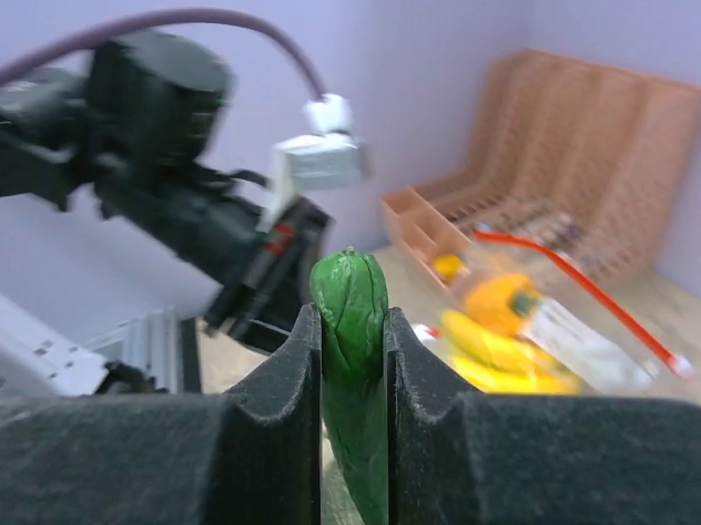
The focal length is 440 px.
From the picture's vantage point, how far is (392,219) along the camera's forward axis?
2.598 ft

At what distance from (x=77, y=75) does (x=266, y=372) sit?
291 millimetres

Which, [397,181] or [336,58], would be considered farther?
[397,181]

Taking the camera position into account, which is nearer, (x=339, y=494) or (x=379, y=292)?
(x=379, y=292)

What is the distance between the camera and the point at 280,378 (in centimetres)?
8.5

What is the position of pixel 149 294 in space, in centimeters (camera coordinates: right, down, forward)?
(-35.5, 5.6, 77.2)

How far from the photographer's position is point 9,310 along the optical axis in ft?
1.425

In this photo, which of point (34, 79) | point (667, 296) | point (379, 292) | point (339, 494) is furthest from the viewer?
point (667, 296)

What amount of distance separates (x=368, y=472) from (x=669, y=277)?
70.0 centimetres

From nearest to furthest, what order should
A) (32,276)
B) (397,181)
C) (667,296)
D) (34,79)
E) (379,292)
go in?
1. (379,292)
2. (34,79)
3. (667,296)
4. (32,276)
5. (397,181)

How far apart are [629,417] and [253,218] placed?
0.270 m

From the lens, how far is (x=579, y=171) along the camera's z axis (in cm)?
64.3

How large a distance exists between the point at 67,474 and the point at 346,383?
10.1 cm

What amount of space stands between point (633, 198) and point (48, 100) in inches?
25.19

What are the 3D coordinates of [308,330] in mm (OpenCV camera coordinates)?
(-11, 18, 116)

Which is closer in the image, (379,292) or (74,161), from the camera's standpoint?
(379,292)

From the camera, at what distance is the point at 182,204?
275 mm

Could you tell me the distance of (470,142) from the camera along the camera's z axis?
32.41 inches

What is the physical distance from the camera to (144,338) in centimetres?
75.4

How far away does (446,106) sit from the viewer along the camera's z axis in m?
0.784

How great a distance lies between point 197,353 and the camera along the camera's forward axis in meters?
0.708

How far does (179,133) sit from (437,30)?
0.602m

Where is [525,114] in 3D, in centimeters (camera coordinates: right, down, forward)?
(29.9, -25.3, 73.8)
